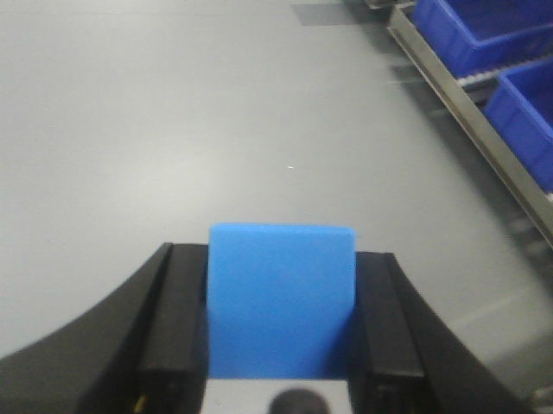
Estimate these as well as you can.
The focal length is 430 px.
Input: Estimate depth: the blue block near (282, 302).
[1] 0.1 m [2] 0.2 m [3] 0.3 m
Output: 1
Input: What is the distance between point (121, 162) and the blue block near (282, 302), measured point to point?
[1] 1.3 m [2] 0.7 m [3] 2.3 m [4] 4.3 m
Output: 1
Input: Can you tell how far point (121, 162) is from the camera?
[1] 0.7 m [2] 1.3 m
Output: 2
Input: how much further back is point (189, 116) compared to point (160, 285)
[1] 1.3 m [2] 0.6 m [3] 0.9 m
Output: 1
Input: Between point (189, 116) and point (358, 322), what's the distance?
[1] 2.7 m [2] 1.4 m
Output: 2
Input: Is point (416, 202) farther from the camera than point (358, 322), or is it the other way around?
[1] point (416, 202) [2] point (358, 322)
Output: 1
